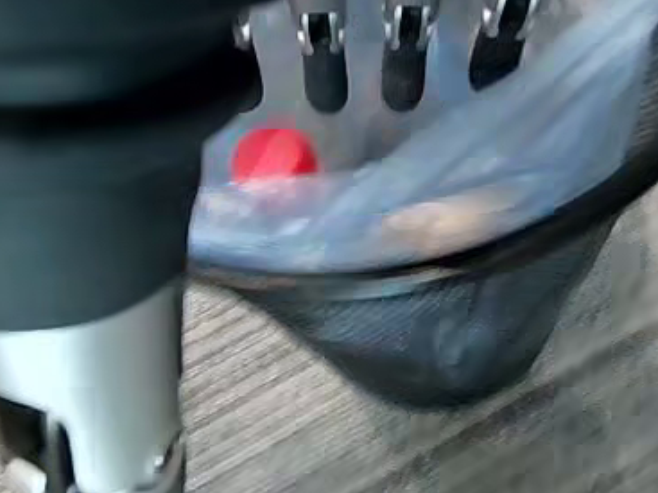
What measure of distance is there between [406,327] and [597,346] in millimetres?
157

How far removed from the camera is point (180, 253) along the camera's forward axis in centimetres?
6.5

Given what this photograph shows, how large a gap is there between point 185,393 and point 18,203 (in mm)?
277

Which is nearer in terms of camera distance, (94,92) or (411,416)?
(94,92)

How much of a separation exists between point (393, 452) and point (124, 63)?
27.5 cm

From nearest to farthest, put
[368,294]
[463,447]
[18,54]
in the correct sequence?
[18,54] < [368,294] < [463,447]

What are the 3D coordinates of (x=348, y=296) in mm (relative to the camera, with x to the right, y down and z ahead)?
(5, 14, 158)

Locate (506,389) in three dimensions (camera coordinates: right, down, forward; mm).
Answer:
(93, 75, 307)

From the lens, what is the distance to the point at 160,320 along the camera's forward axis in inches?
2.40

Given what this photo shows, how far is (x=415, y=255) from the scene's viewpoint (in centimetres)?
15.2

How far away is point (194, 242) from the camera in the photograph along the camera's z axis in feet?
0.516

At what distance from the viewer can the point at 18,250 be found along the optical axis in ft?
0.248

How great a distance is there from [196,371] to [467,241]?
22.9cm

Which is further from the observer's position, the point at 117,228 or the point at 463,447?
the point at 463,447

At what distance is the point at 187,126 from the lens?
75mm

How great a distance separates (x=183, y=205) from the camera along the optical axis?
3.32 inches

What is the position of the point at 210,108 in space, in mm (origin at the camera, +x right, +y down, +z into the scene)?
(-17, -20, 78)

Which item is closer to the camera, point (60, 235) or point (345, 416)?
point (60, 235)

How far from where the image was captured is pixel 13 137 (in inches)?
2.58

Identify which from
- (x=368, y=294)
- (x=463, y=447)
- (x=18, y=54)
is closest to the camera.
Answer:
(x=18, y=54)

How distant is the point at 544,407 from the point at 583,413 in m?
0.019

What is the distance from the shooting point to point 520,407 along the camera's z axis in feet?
0.994
